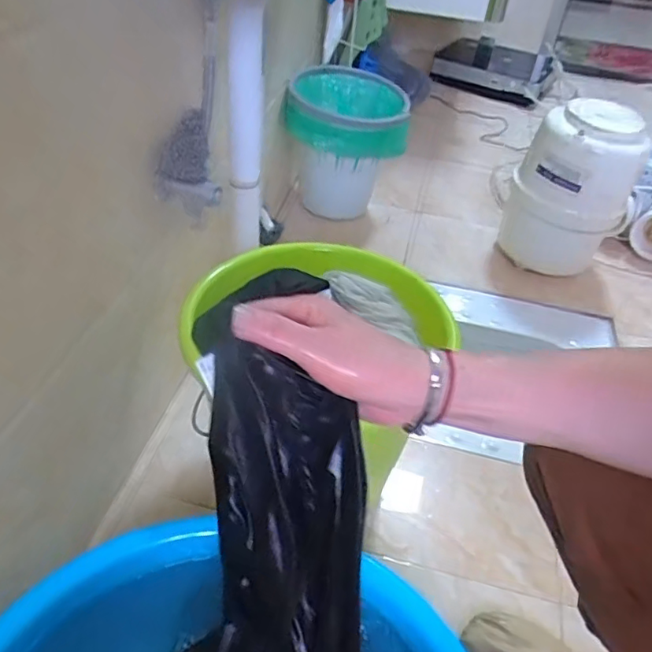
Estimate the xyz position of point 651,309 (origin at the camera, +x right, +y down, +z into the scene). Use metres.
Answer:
(0.703, -0.037, 1.215)

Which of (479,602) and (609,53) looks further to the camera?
(609,53)

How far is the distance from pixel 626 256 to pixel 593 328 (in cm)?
26.2

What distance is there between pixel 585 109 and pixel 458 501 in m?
0.775

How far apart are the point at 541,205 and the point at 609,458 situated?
86.1 centimetres

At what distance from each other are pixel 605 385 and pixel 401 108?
1029 mm

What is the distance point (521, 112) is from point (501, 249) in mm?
875

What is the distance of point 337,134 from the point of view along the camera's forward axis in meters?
1.152

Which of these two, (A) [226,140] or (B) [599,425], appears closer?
(B) [599,425]

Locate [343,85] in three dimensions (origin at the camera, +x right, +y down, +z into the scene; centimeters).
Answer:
(3.9, -53.5, 125.2)

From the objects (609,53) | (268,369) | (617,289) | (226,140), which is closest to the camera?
(268,369)

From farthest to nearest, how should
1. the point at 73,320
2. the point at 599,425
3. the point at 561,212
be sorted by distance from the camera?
1. the point at 561,212
2. the point at 73,320
3. the point at 599,425

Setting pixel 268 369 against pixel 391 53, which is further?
pixel 391 53

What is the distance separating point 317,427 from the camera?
311 millimetres

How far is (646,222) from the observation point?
129.2 cm

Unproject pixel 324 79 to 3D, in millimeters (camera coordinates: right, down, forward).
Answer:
(-4, -545, 1245)

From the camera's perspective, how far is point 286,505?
30.7cm

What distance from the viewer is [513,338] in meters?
1.145

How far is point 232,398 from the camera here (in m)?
0.303

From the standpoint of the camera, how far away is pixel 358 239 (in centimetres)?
137.9

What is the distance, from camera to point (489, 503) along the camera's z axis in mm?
819

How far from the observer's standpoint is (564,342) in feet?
3.801

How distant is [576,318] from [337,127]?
2.049 feet
